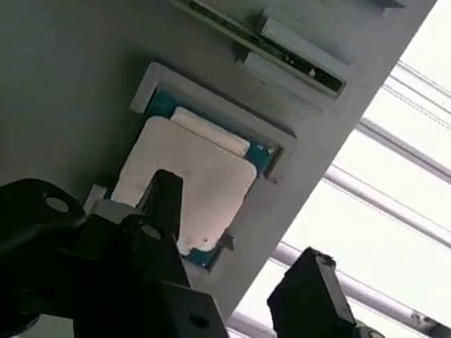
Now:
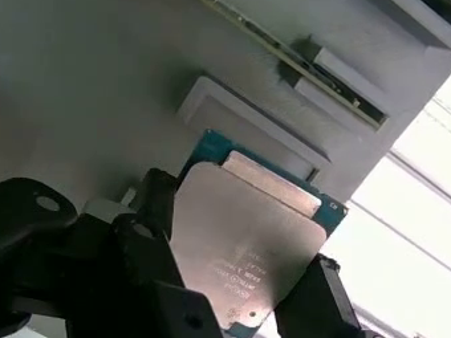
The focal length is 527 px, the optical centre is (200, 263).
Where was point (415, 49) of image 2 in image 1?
[373, 13]
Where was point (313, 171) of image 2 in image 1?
[279, 150]
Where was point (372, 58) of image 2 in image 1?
[328, 27]
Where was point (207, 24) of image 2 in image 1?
[154, 9]
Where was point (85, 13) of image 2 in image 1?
[30, 11]
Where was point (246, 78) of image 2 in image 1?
[200, 61]
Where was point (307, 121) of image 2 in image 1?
[268, 99]
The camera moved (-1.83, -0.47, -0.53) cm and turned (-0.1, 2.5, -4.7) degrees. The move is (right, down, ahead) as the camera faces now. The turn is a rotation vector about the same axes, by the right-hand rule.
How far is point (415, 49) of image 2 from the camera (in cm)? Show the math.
Match in image 1: (373, 13)
Lens distortion: small
With the camera's turn undone = (373, 13) rotated by (0.1, -2.5, 4.7) degrees = (368, 29)
Shift in x = 368 - 415 = -47 px
Pixels from centre = 368 - 200 = 168 px
Depth = (focal length * move right - pixels from centre * move ahead) / shift = (527 * (-1.83) - 168 * (-0.53)) / (-47) = (-964.41 - (-89.04)) / (-47) = -875.37 / (-47) = 18.6 cm
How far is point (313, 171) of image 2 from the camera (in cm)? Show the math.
Match in image 1: (279, 150)
Lens distortion: small
With the camera's turn undone = (279, 150) rotated by (0.1, -2.5, 4.7) degrees = (265, 156)
Shift in x = 265 - 313 = -48 px
Pixels from centre = 265 - 200 = 65 px
Depth = (focal length * move right - pixels from centre * move ahead) / shift = (527 * (-1.83) - 65 * (-0.53)) / (-48) = (-964.41 - (-34.45)) / (-48) = -929.96 / (-48) = 19.4 cm
